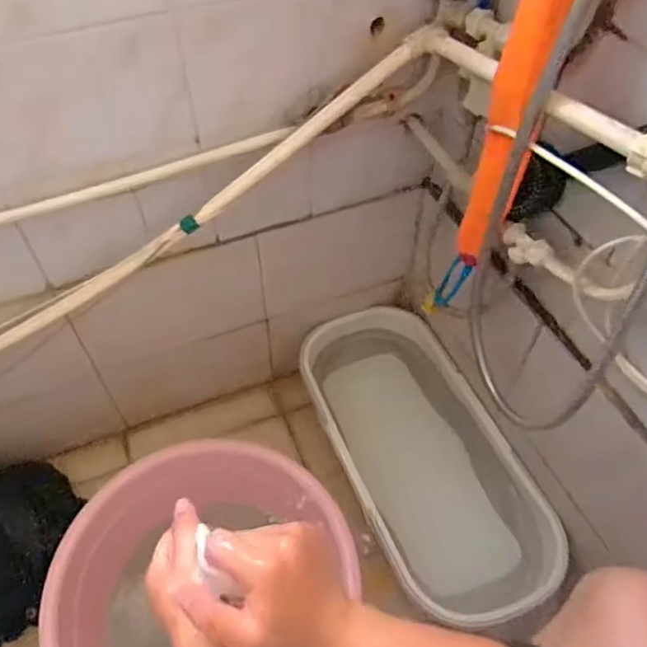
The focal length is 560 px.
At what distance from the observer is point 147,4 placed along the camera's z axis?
0.569 metres

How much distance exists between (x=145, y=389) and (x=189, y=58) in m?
0.614

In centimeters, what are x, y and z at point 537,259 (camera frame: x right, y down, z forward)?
(24.1, -7.3, 65.8)

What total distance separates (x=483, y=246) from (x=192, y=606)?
516mm

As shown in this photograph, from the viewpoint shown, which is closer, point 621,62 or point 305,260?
point 621,62

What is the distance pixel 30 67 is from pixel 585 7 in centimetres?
52.4

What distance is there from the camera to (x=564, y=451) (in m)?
0.785

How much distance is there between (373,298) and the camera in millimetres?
1055

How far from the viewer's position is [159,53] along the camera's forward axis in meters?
0.606

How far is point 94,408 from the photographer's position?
1.002 metres

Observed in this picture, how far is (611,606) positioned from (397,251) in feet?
1.970

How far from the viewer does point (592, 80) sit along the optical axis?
57.2 centimetres

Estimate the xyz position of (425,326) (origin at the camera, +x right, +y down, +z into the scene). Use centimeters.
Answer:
(18.2, 0.6, 103.6)

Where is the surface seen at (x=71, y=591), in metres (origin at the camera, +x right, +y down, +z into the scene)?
(-0.341, 0.360, 0.738)

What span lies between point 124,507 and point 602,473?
2.148 ft

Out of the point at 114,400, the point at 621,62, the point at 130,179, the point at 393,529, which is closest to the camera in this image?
the point at 621,62

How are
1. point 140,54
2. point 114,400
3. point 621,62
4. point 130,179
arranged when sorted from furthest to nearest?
point 114,400, point 130,179, point 140,54, point 621,62

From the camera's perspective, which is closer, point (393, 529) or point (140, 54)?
point (140, 54)

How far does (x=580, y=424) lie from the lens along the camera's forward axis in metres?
0.737

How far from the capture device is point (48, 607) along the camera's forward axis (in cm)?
71.4

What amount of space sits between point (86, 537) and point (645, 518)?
0.722 metres

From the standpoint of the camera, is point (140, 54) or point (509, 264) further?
point (509, 264)

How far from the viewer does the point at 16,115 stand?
59.1 centimetres
